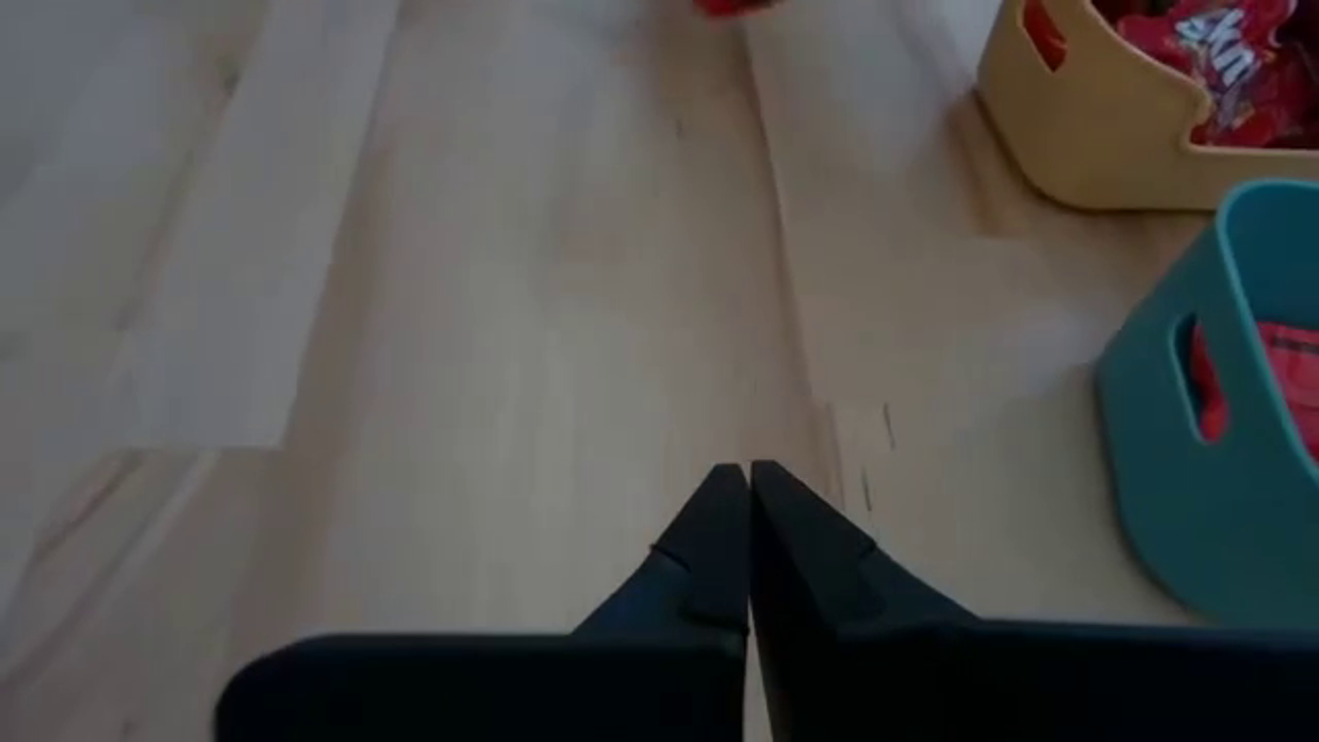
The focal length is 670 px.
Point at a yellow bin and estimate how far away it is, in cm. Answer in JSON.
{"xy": [1097, 120], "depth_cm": 20.7}
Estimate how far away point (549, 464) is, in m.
0.171
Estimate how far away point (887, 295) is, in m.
0.211
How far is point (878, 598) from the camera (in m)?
0.063
